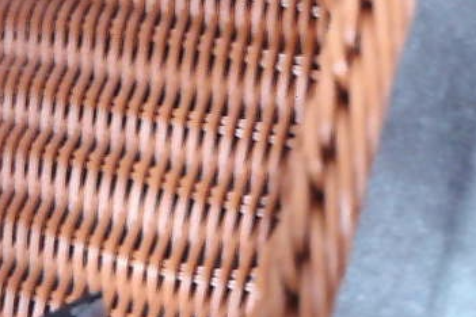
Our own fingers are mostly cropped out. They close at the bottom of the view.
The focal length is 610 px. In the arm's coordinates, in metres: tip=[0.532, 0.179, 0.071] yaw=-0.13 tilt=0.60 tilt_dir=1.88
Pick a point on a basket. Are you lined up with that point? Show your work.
Basket: at (141, 58)
Spot straight below the gripper: (327, 309)
Gap right in the picture ≈ -0.067 m
Gap up in the picture ≈ 0.074 m
Picture right, in the arm's axes = (cos(yaw), sin(yaw)) = (cos(-0.13), sin(-0.13)) = (0.992, -0.130)
Picture up, in the arm's axes = (-sin(yaw), cos(yaw)) = (0.130, 0.992)
Move = gap right × picture right + gap up × picture up = -0.067 × (0.992, -0.130) + 0.074 × (0.130, 0.992) = (-0.057, 0.082) m
New position = tip + move = (0.532, 0.179) + (-0.057, 0.082) = (0.475, 0.261) m
Length of the move = √((-0.057)² + 0.082²) = 0.100 m
Lined up (within 0.02 m)? 0.100 ≥ 0.02, so no
